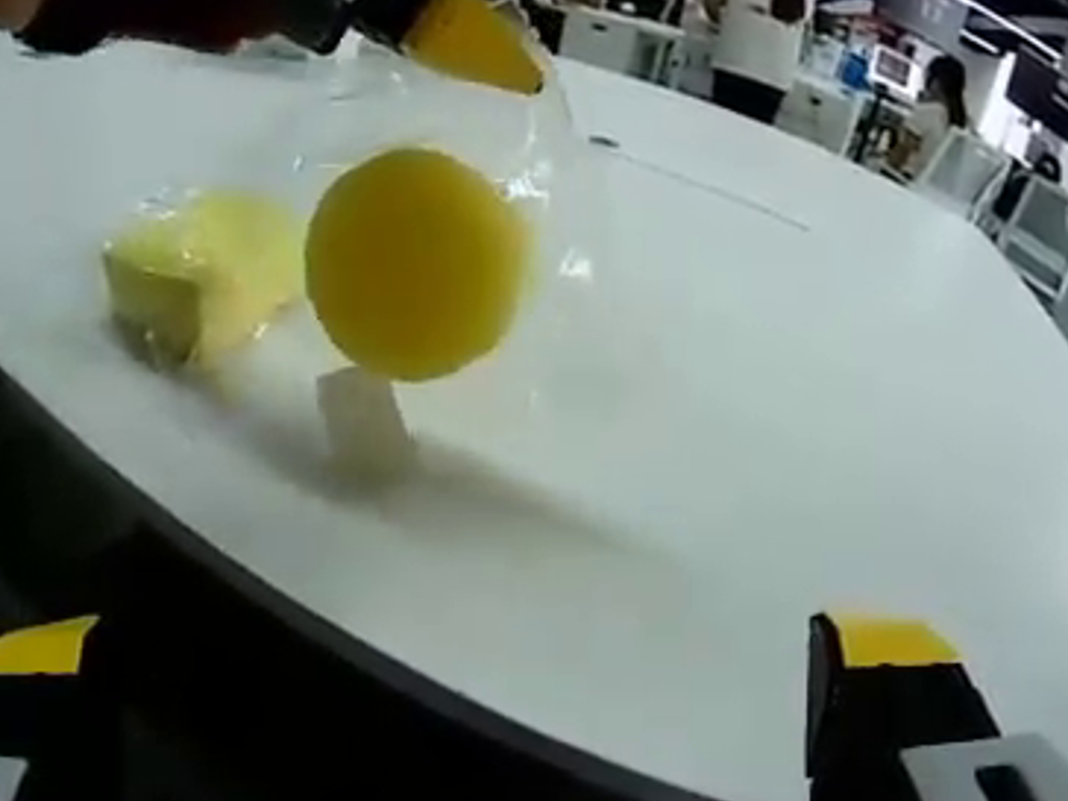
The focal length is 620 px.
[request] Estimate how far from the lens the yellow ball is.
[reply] 203 millimeters
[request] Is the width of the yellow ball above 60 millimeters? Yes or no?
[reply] yes
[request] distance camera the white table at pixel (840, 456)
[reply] 279 millimeters
